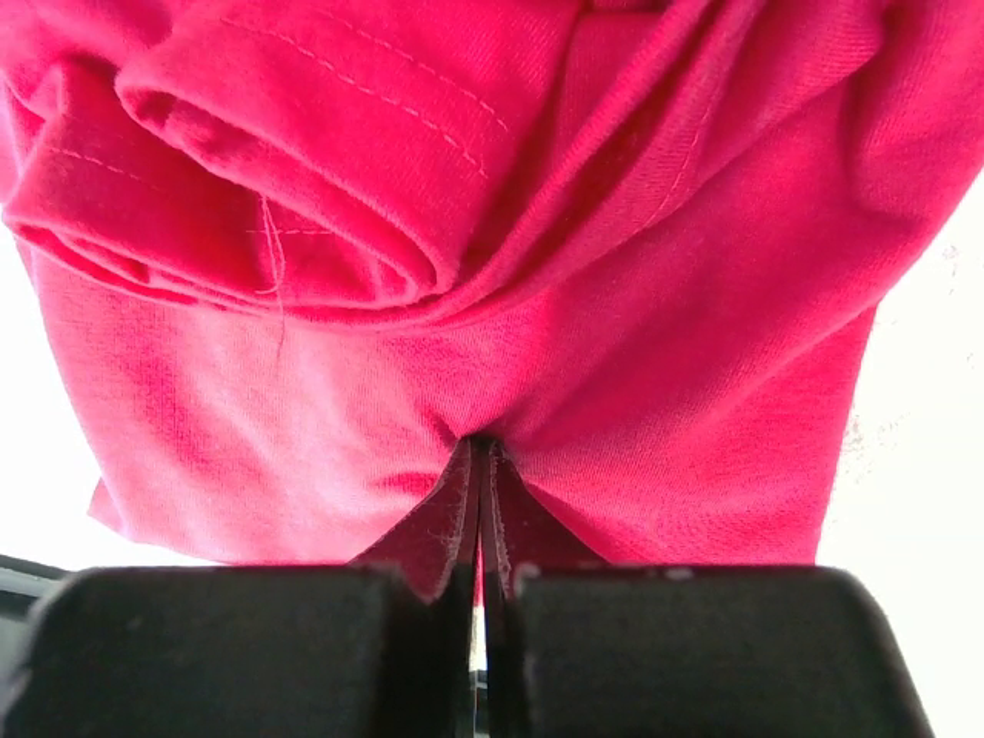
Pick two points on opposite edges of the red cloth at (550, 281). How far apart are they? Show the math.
Real size ≈ 18.3 cm
Opposite edges: (33, 281), (895, 281)
Size in pixels = 895 − 33 = 862 px
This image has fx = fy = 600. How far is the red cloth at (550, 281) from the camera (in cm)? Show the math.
Distance = focal length × real size / size in pixels = 600 × 18.3 / 862 = 12.7 cm
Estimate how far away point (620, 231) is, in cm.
10.8
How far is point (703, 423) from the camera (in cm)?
12.4
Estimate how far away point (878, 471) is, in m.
0.14
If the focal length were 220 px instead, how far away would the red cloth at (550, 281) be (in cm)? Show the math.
Distance = focal length × real size / size in pixels = 220 × 18.3 / 862 = 4.7 cm
